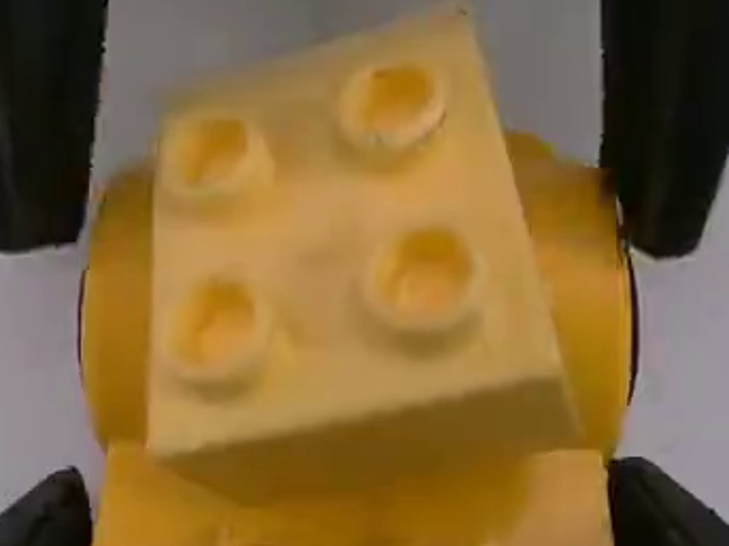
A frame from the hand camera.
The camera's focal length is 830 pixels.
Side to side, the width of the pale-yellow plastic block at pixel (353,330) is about 3cm.
